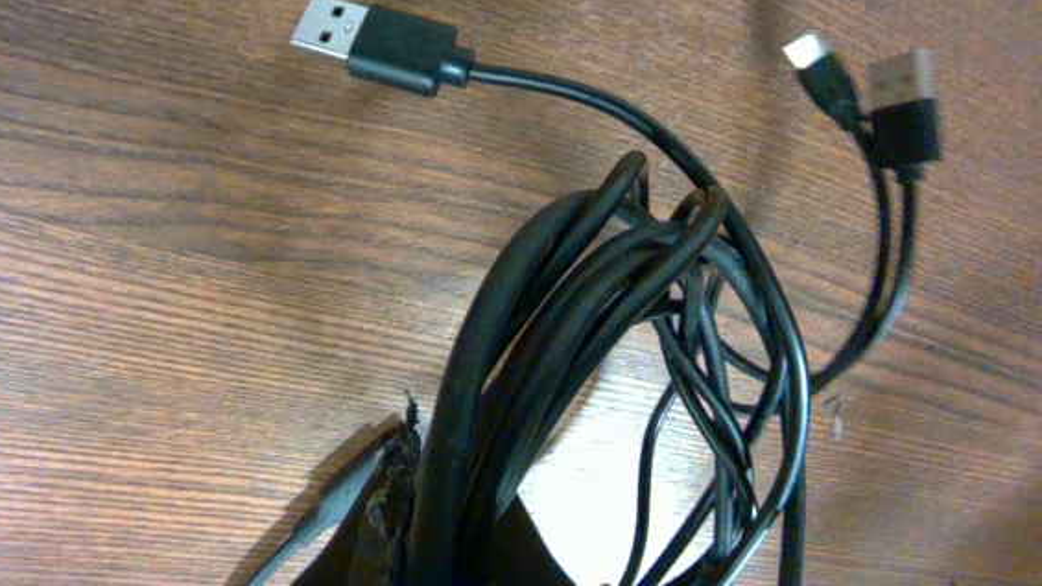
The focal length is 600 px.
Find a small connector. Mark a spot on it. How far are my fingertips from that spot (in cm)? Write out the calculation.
Where the fingertips would meet: at (446, 467), depth ≈ 9.5 cm
Small connector: at (397, 48), depth ≈ 12.1 cm
Forward = object depth - fingertip depth = 12.1 - 9.5 = 2.6 cm
Right of the fingertips ≈ -1.0 cm
Down from the fingertips ≈ -7.6 cm
Straight-line distance = √(forward² + right² + down²) = √(2.6² + (-1.0)² + (-7.6)²) = 8.1 cm
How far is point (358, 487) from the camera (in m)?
0.17
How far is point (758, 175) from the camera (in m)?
0.18
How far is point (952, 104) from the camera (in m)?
0.20
